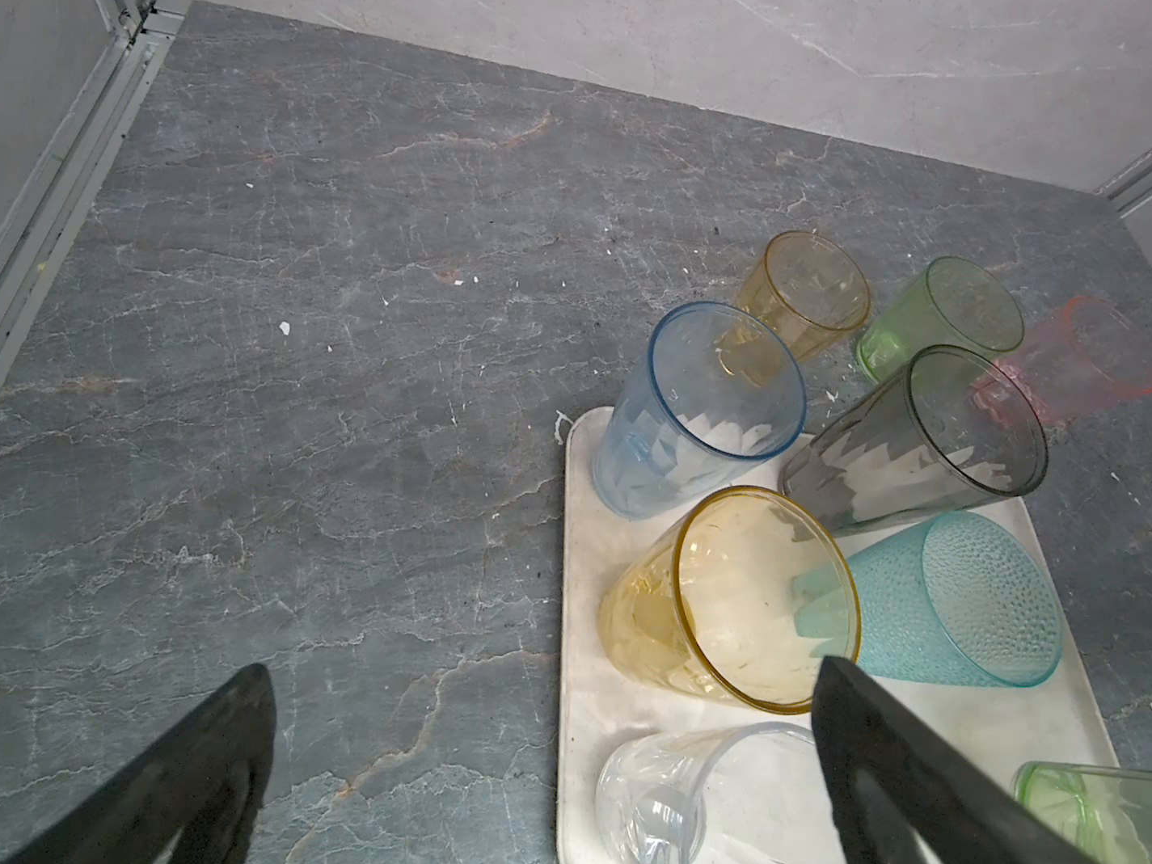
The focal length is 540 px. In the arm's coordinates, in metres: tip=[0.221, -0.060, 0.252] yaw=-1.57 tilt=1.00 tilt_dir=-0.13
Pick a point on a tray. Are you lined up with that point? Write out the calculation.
Tray: at (1008, 727)
Going straight down, the gripper lands at: (455, 715)
Error right in the picture ~ 0.369 m
Error up in the picture ~ -0.009 m
Picture right, in the arm's axes = (cos(yaw), sin(yaw)) = (cos(-1.57), sin(-1.57)) = (0.001, -1.000)
Picture up, in the arm's axes = (-sin(yaw), cos(yaw)) = (1.000, 0.001)
Move = error right * picture right + error up * picture up = 0.369 * (0.001, -1.000) + (-0.009) * (1.000, 0.001) = (-0.009, -0.369) m
Goal = tip + move = (0.221, -0.060) + (-0.009, -0.369) = (0.212, -0.429) m
Distance to move = sqrt((-0.009)**2 + (-0.369)**2) = 0.369 m
Lined up (within 0.02 m)? 0.369 >= 0.02, so no
